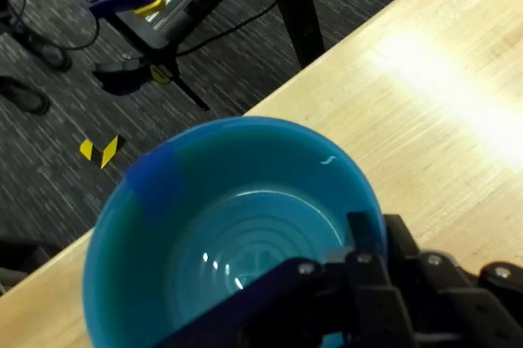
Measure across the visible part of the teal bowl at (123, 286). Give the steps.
Real span ≈ 12.4 cm
Edges: (84, 306), (343, 153)
Apparent span = √((343 − 84)² + (306 − 153)²) = 301 px
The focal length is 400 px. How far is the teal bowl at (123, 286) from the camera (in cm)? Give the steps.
Distance from the camera = focal length × real span / apparent span = 400 × 12.4 / 301 = 16.5 cm
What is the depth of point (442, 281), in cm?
11.4
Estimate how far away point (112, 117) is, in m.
1.53
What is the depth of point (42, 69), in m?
1.65
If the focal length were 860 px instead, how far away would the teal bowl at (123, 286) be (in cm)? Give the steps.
Distance from the camera = focal length × real span / apparent span = 860 × 12.4 / 301 = 35.4 cm
